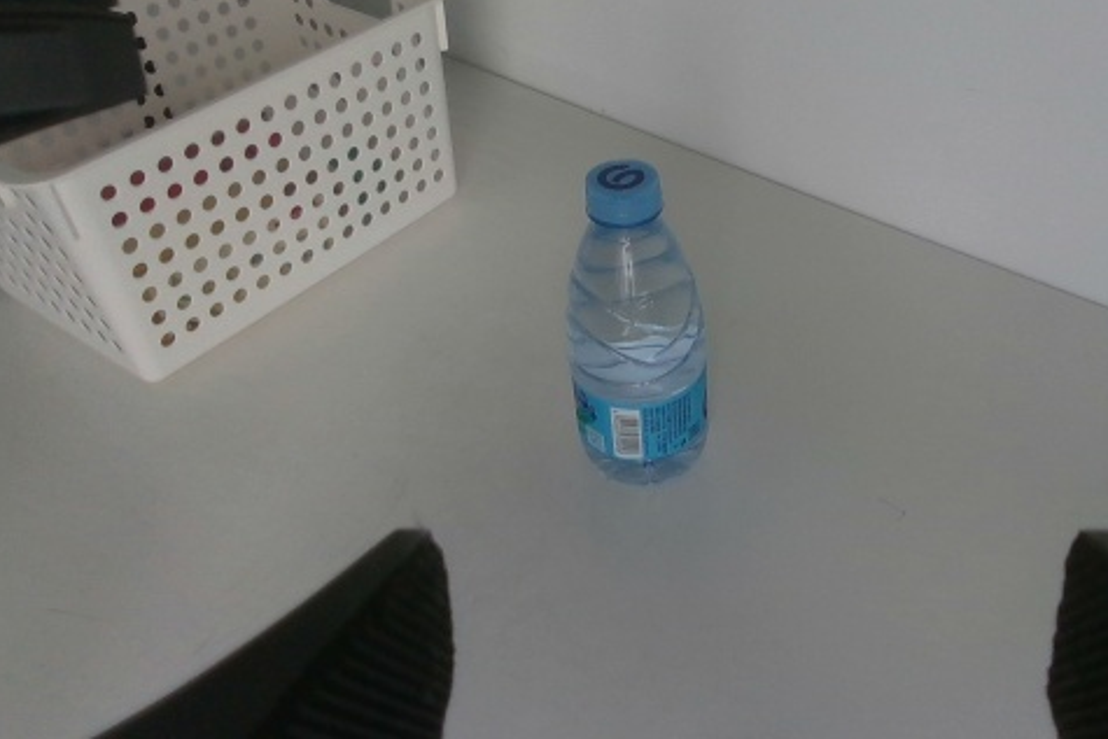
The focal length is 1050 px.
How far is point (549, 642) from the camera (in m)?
0.458
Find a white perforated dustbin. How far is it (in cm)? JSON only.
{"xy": [211, 145], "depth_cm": 54.2}
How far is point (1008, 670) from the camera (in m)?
0.448
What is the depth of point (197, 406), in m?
0.569
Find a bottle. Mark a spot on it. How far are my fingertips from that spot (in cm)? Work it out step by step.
Where the fingertips would meet: pixel (749, 608), depth ≈ 11.9 cm
Bottle: pixel (637, 329), depth ≈ 46.0 cm
Forward = object depth − fingertip depth = 46.0 − 11.9 = 34.1 cm
Right of the fingertips ≈ -2.8 cm
Down from the fingertips ≈ -3.0 cm
Straight-line distance = √(forward² + right² + down²) = √(34.1² + (-2.8)² + (-3.0)²) = 34.3 cm
